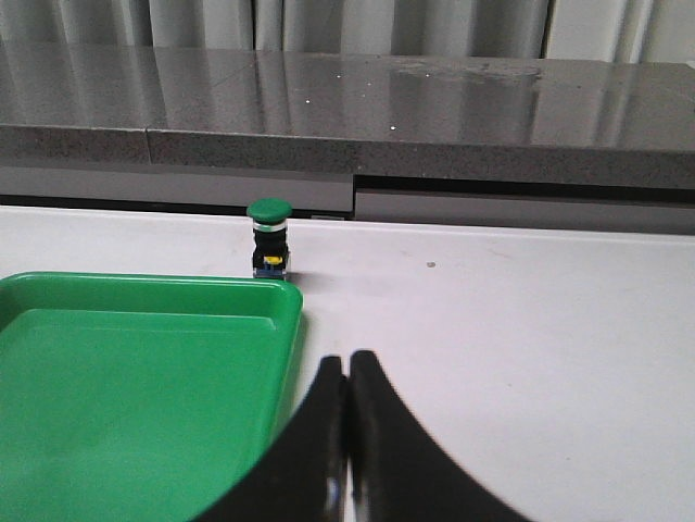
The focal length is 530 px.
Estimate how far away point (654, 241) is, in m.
0.58
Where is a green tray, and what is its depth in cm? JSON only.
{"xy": [143, 381], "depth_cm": 37.4}
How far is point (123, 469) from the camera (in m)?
0.31
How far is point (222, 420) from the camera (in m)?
0.34
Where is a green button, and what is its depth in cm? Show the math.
Location: (268, 211)
Opposite edges: (247, 210), (291, 210)
Span in pixels = 291 - 247 = 44 px
Physical span ≈ 3.7 cm
Distance = focal length · physical span / span in pixels = 530 · 3.7 / 44 = 44.6 cm
